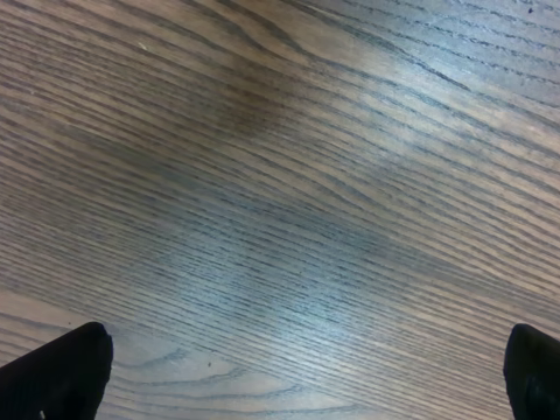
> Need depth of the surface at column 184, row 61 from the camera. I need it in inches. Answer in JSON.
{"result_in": 5.7}
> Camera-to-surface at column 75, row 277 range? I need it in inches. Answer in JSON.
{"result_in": 7.1}
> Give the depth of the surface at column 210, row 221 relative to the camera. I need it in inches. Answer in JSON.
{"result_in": 6.5}
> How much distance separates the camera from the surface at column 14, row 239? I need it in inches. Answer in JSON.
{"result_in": 7.0}
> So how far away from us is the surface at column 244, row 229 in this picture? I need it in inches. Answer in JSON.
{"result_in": 6.5}
